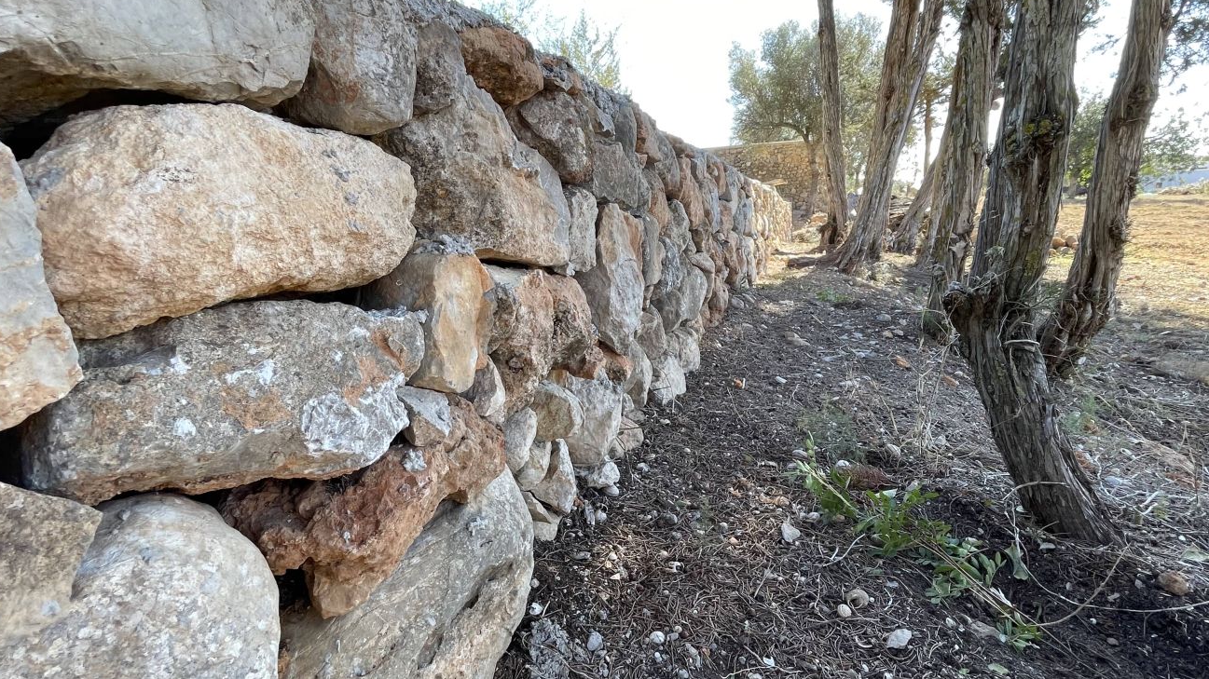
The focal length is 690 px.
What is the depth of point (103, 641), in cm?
80.4
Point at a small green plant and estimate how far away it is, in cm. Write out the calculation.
Pixel: (923, 542)
Opposite edges: (800, 462), (1038, 631)
Size in the image = √((1038 - 800)² + (631 - 462)²) = 292 px
True size ≈ 60.0 cm
Distance = focal length · true size / size in the image = 690 · 60.0 / 292 = 141.8 cm
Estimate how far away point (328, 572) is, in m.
0.98
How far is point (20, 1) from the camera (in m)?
0.78
